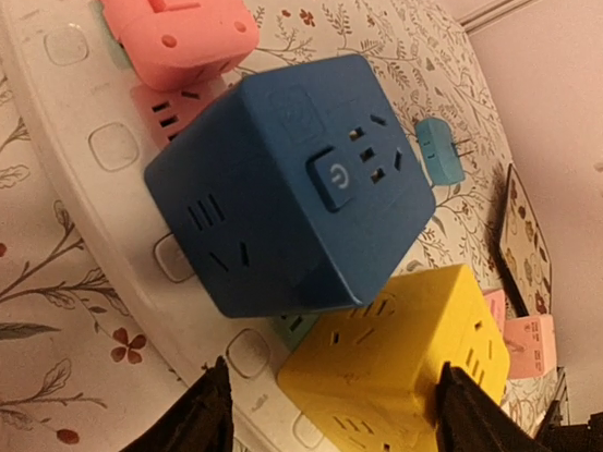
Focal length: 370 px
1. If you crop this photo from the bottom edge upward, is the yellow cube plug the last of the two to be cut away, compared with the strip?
No.
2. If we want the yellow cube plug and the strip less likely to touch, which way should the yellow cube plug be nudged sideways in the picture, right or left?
Right.
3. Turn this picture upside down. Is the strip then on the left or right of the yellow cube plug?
Right.
